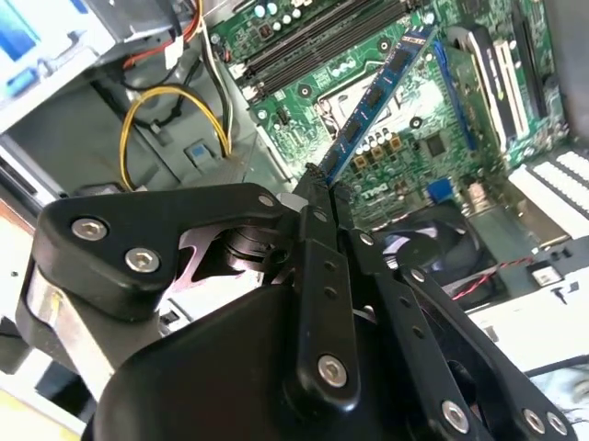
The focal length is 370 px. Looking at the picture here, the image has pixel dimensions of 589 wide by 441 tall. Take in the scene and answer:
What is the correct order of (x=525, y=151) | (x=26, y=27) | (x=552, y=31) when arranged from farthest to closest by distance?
(x=525, y=151) > (x=552, y=31) > (x=26, y=27)

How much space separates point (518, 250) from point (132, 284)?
28.8 cm

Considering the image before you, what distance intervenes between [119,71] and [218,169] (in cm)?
10.5

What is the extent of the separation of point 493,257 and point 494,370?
18.0 centimetres

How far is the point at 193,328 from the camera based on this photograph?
0.068 meters

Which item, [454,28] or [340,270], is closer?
[340,270]

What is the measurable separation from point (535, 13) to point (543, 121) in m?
0.094

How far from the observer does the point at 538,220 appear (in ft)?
0.942

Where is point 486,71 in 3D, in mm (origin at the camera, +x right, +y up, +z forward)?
(129, 98, 241)

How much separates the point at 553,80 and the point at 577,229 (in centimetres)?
13.3

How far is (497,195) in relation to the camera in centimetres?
32.6

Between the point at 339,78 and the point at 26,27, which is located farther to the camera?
the point at 339,78

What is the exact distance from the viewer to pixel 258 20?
0.288 m

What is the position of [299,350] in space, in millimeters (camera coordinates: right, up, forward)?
(1, -23, 64)

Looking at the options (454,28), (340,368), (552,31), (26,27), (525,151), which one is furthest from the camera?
(525,151)

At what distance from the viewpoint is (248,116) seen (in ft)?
1.120

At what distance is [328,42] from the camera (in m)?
0.294

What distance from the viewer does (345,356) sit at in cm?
6.8

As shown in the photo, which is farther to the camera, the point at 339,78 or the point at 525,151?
the point at 525,151

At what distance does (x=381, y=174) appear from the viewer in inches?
14.16

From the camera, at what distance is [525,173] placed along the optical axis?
0.340m

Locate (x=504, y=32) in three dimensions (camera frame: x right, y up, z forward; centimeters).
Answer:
(17.0, 15.0, 29.0)

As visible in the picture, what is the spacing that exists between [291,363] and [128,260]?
0.121 feet
